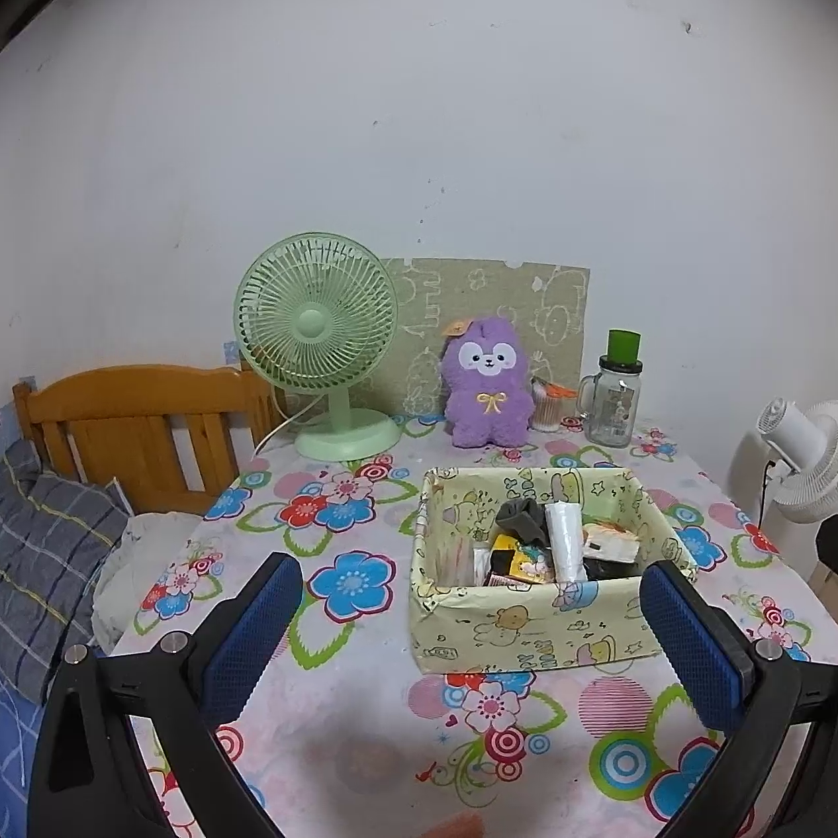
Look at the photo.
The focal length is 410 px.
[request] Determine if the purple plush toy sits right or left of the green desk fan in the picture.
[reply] Right.
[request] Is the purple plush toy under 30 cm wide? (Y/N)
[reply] Y.
